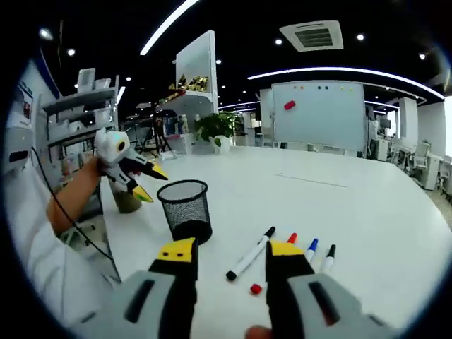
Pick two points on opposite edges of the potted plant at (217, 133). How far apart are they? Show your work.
Actual size ≈ 27.3 cm
Opposite edges: (196, 133), (232, 133)
Apparent size = 232 - 196 = 36 px
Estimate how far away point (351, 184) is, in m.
0.403
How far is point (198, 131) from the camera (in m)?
1.078
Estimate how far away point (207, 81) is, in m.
1.257
